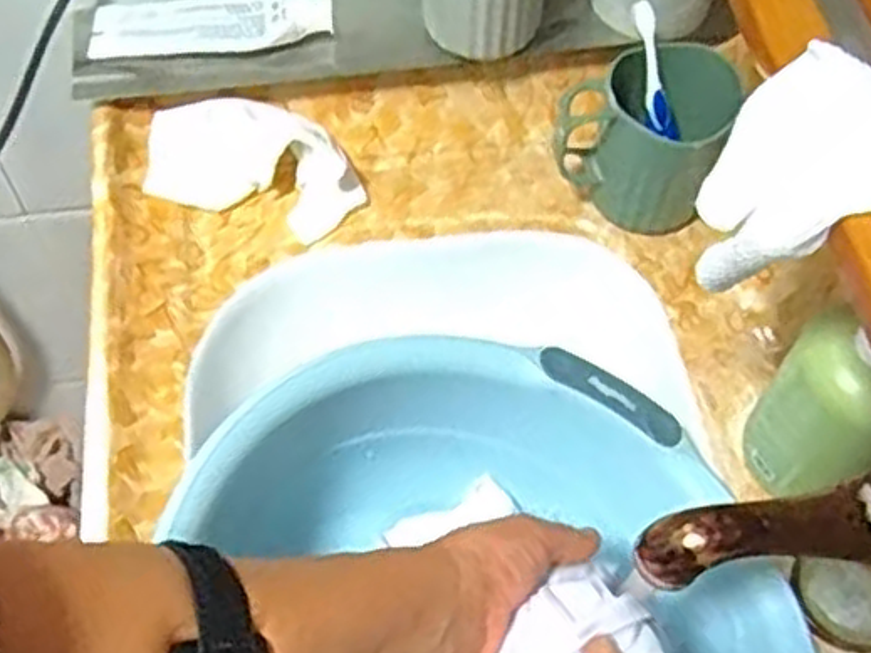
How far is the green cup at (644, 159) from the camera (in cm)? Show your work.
Opposite edges: (553, 128), (732, 128)
Physical size ≈ 11.9 cm
Size in pixels = 732 − 553 = 179 px
Focal length ≈ 1030 px
Depth = focal length × physical size ÷ size in pixels = 1030 × 11.9 ÷ 179 = 68.5 cm
